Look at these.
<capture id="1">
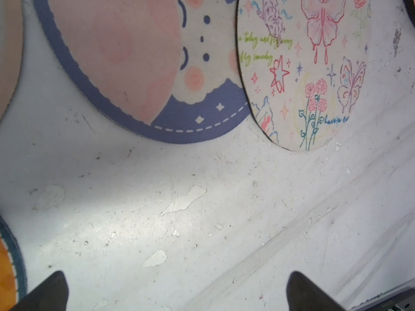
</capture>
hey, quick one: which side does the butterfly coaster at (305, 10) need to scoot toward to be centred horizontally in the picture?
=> Left
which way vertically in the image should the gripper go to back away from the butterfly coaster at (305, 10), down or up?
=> Down
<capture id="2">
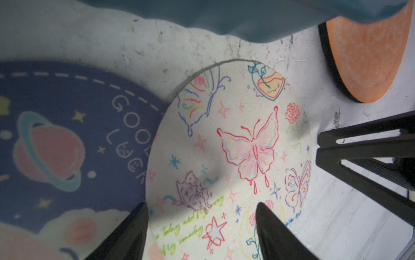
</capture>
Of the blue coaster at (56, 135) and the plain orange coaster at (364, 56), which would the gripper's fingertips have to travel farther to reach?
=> The plain orange coaster
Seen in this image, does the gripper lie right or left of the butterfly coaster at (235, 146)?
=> Left
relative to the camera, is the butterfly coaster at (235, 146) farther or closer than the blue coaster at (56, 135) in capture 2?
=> Farther
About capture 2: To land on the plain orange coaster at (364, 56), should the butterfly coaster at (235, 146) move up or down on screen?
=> Up
